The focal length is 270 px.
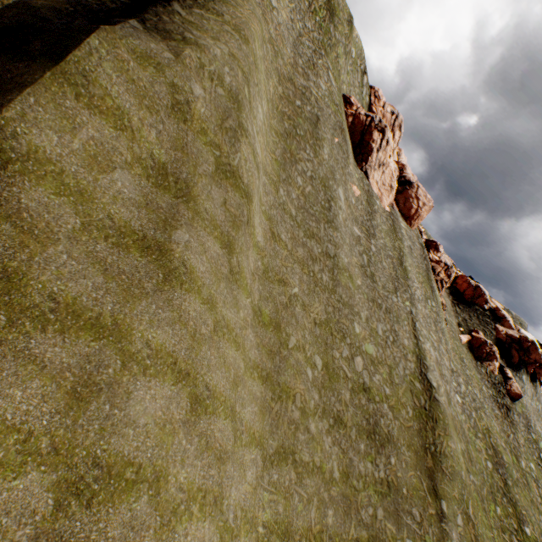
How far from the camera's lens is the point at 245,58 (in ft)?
57.6

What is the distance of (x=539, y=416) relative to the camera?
55500mm

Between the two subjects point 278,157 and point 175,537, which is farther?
point 278,157

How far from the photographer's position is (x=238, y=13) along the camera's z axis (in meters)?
19.3

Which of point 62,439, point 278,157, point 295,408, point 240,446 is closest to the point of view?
point 62,439

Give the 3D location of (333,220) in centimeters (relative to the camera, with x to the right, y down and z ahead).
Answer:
(632, -512, 2753)

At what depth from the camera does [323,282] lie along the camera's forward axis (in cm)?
2402

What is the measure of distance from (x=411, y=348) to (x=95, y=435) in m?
32.3

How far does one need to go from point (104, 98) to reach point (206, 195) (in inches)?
199

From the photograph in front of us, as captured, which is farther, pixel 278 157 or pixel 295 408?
pixel 278 157

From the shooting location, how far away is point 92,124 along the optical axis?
31.2 ft

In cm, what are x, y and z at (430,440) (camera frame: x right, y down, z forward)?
(1567, 1667, 2661)

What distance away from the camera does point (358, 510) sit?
18516 millimetres

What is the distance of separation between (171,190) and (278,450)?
1476cm

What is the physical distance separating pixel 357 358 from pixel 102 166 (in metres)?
23.3

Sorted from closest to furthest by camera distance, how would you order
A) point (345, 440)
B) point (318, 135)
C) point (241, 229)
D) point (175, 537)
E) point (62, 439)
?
point (62, 439) < point (175, 537) < point (241, 229) < point (345, 440) < point (318, 135)

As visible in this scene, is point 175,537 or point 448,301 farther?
point 448,301

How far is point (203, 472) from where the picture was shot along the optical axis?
9.95 meters

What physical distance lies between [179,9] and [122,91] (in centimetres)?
958

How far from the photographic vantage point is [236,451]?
39.5 feet

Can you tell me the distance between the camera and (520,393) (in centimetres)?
4806

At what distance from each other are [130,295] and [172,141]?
23.5 ft

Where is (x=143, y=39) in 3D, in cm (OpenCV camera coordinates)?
(-562, -1022, 1195)
